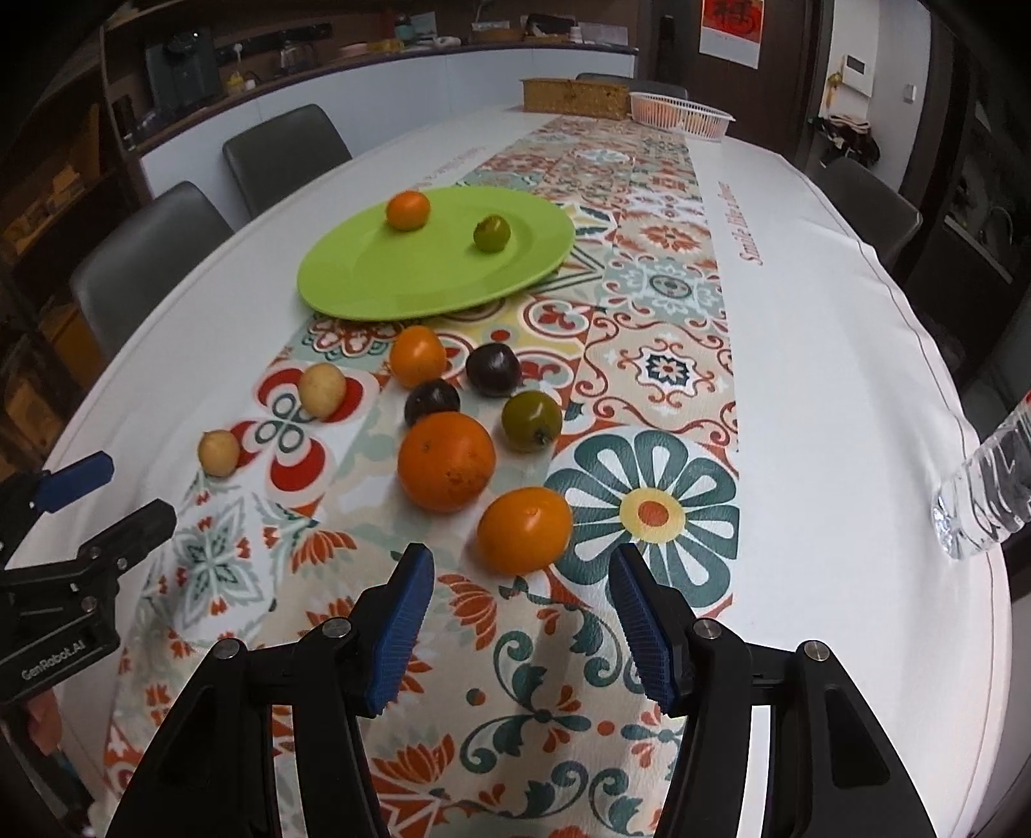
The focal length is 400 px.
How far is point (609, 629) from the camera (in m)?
0.141
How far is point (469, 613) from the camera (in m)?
0.146
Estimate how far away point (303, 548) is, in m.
0.160
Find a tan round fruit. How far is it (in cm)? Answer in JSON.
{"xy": [323, 385], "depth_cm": 18.7}
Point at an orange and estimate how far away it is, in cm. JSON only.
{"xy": [445, 457], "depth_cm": 14.8}
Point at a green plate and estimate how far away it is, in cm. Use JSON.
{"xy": [363, 272], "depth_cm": 27.6}
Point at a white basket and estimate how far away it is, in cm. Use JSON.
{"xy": [707, 126], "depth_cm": 63.2}
